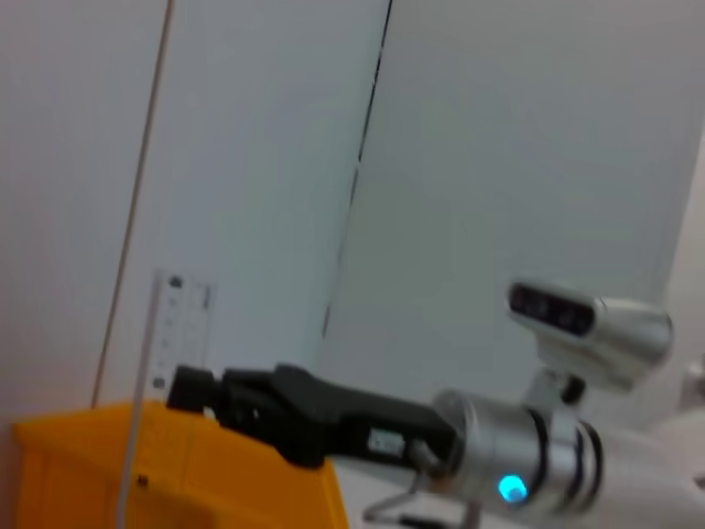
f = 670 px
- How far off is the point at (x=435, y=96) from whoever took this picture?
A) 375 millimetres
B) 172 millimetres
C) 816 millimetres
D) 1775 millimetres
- C
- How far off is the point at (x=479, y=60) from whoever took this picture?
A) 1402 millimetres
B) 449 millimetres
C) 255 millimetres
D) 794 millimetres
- D
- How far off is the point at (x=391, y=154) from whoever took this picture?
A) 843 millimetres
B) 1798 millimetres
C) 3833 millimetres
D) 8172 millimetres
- A
